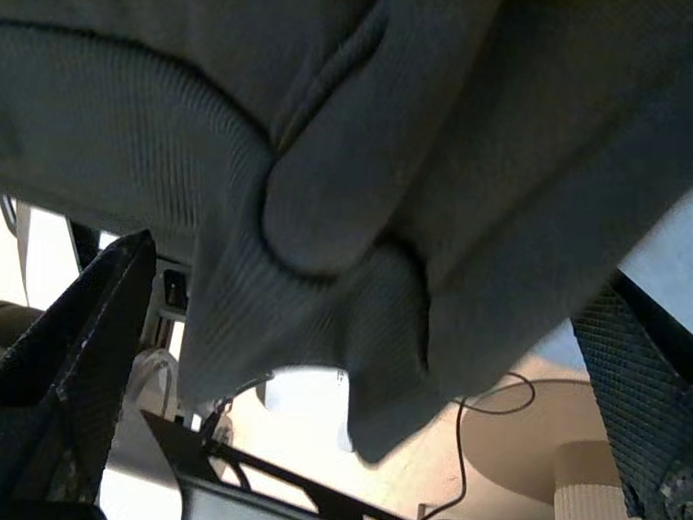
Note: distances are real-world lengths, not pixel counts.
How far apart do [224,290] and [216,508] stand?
23.1 centimetres

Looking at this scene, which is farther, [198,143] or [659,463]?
[198,143]

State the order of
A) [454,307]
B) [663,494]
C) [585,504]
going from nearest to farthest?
[663,494] → [454,307] → [585,504]

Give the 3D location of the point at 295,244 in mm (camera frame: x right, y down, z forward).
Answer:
(-10, -3, 101)

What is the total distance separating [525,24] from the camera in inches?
3.73

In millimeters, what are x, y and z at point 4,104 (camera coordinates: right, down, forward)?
(-103, -47, 151)

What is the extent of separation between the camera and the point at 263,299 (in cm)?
10.9

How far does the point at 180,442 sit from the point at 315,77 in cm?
28.7

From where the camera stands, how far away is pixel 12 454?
0.201 ft

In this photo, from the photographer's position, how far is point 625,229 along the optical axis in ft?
0.305

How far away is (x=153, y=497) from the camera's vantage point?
0.292m

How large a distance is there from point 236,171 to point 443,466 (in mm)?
1086

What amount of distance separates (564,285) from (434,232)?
4.0 centimetres

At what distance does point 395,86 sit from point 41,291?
32.00 inches

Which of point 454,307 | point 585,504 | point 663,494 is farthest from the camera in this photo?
point 585,504

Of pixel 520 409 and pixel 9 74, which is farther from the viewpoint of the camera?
pixel 520 409

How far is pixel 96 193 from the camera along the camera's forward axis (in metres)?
0.171

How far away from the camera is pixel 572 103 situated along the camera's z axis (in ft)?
0.317

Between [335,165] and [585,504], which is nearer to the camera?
[335,165]

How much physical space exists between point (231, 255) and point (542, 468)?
1095 mm

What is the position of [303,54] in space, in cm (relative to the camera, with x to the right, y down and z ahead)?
(-0.8, -3.9, 9.9)

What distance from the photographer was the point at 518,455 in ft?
3.414

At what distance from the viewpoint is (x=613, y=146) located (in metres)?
0.094
